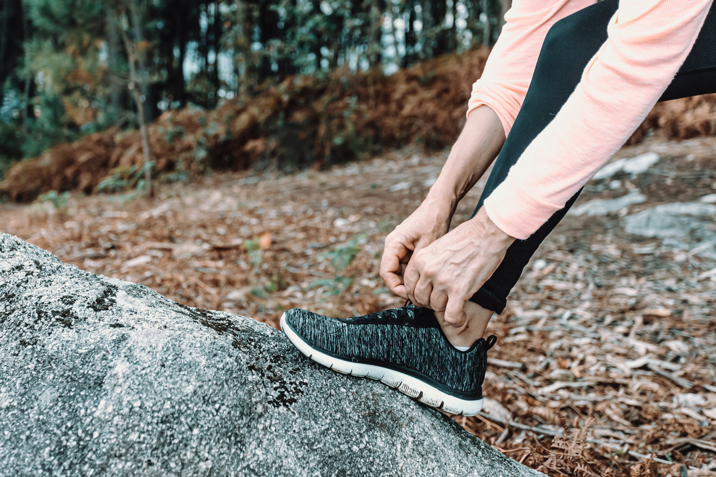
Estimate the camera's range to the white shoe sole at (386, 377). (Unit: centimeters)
Somewhere near 67.8 centimeters.
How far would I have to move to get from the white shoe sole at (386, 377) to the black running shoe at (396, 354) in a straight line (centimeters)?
approx 3.4 centimeters
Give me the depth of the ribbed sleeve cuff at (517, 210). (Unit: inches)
Its depth is about 22.3 inches.
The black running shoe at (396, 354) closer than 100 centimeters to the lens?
Yes
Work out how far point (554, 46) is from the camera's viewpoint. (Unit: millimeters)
About 619 millimeters from the camera.
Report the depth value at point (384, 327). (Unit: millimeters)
692 millimeters from the camera.
